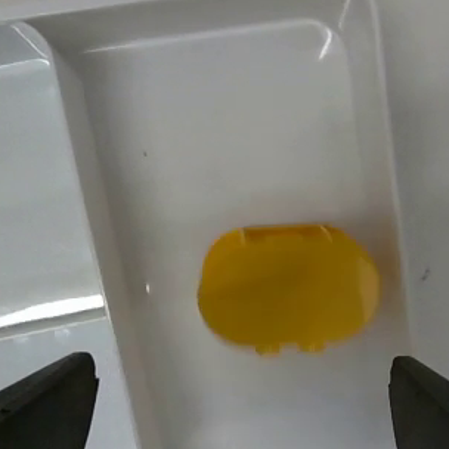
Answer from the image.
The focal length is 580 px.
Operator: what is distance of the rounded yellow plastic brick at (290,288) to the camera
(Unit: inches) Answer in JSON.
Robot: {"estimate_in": 8.0}
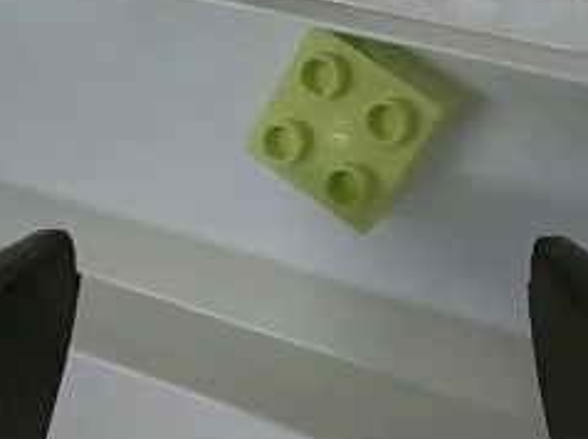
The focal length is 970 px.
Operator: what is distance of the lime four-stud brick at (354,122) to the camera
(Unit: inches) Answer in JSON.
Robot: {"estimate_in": 7.6}
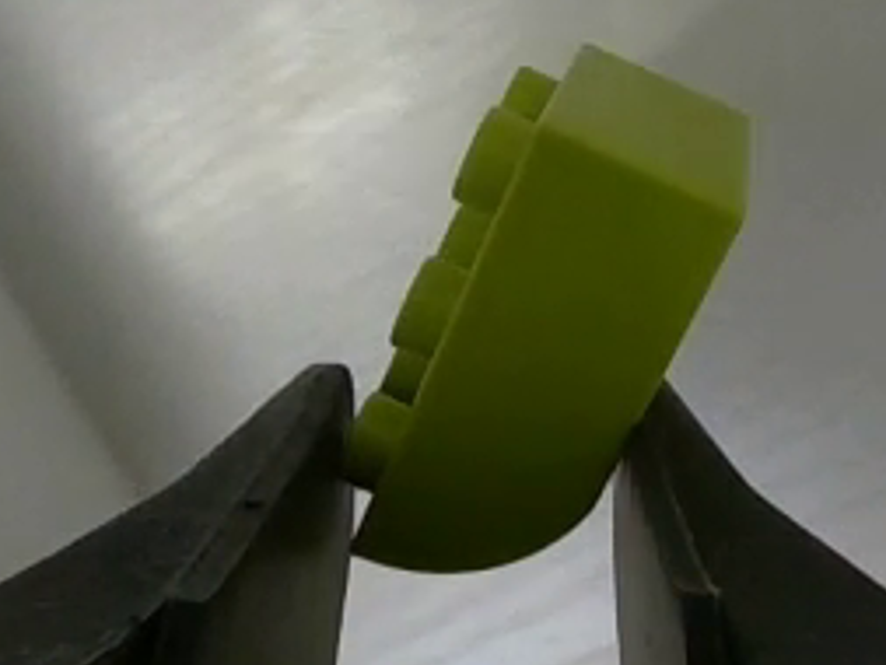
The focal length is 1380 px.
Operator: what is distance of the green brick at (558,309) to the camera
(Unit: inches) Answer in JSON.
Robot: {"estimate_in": 4.7}
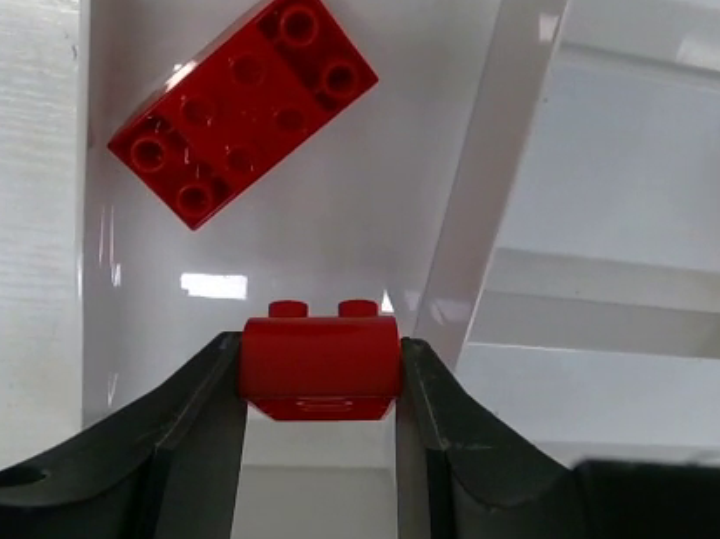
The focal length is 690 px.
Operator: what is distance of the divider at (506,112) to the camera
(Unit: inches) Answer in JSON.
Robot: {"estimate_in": 7.8}
